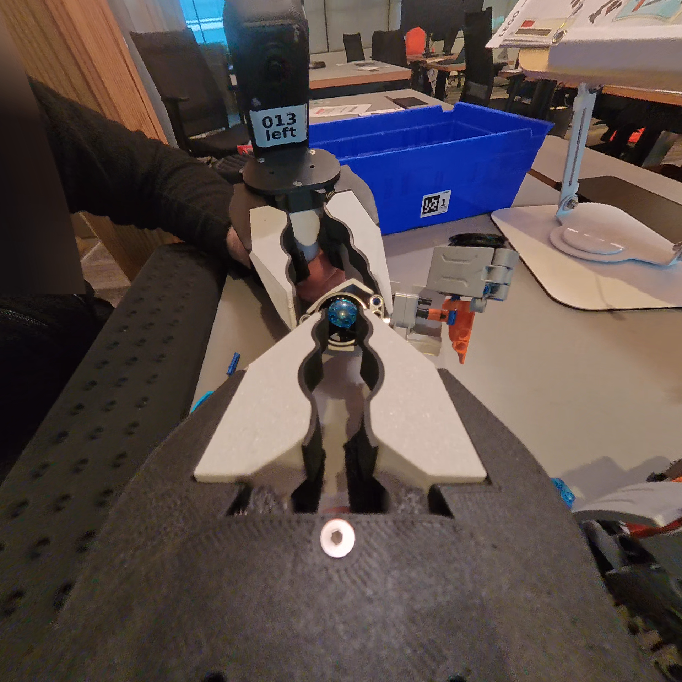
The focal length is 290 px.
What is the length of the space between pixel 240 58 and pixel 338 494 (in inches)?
10.23

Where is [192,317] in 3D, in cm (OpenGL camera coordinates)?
(-14.6, 2.3, -28.0)

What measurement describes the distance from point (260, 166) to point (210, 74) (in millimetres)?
2754

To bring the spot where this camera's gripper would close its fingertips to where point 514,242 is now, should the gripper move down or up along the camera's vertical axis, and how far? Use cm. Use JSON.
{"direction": "up", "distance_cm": 10.7}

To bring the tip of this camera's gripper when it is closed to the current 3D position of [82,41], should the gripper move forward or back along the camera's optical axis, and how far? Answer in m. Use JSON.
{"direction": "forward", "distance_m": 0.288}

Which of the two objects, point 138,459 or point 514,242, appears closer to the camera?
point 138,459

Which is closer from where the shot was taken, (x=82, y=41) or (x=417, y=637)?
(x=417, y=637)

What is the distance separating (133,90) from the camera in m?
0.549

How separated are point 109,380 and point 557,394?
0.345 meters

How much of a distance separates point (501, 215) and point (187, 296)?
42.4 centimetres

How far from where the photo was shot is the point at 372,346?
105 mm

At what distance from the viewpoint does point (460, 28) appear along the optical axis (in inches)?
175.15

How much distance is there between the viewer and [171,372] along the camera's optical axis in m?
0.233

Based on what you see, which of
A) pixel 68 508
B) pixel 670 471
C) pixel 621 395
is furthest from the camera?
pixel 621 395

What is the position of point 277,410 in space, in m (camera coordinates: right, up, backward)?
(-0.018, -0.019, -0.079)

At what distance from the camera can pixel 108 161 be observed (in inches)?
11.84

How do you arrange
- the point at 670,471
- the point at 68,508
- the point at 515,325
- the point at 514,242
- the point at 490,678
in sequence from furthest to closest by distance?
the point at 514,242, the point at 515,325, the point at 68,508, the point at 670,471, the point at 490,678

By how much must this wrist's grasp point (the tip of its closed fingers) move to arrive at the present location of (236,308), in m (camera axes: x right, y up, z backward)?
(-0.114, 0.021, -0.159)

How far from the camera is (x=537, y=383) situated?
0.724ft

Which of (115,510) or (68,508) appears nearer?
(115,510)

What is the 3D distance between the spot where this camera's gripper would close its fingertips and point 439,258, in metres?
0.060

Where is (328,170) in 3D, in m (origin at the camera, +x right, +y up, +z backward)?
(-0.010, 0.127, -0.212)

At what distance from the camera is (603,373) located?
0.222 meters

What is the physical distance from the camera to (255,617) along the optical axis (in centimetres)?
4.1

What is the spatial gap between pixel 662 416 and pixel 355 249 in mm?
238

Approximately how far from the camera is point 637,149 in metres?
1.736

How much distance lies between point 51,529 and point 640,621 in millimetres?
261
